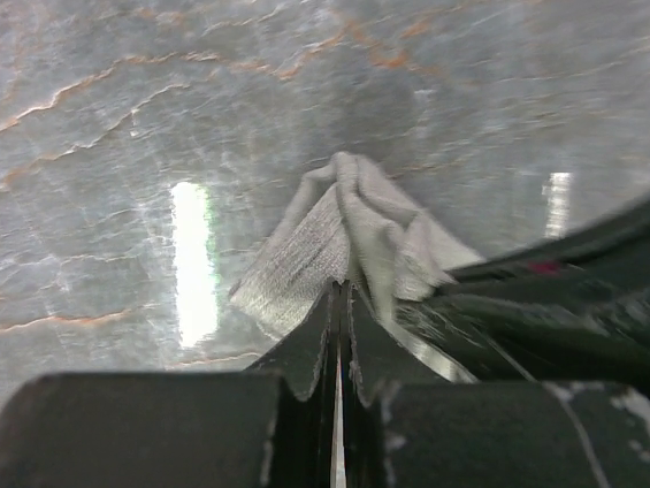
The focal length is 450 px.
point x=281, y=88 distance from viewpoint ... 7.9 in
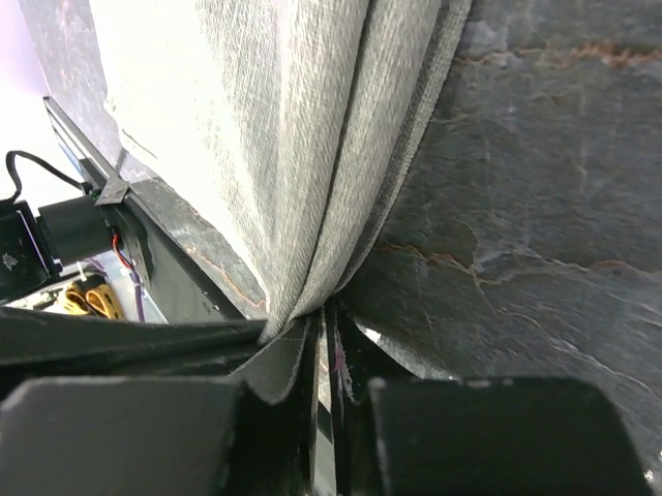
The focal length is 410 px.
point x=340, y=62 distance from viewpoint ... 3.3 in
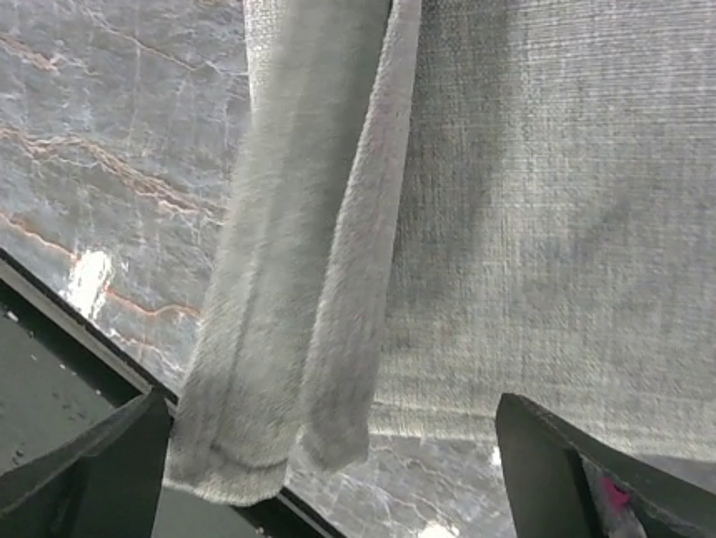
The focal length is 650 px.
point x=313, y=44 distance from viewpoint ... 6.2 in
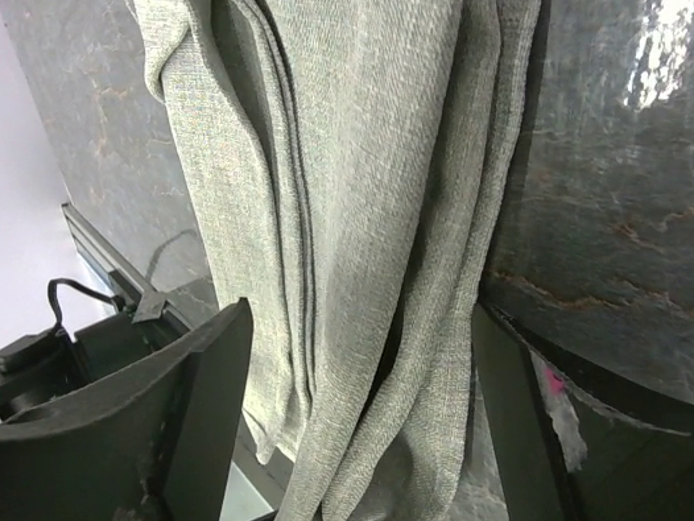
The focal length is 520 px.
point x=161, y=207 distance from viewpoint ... 14.3 in
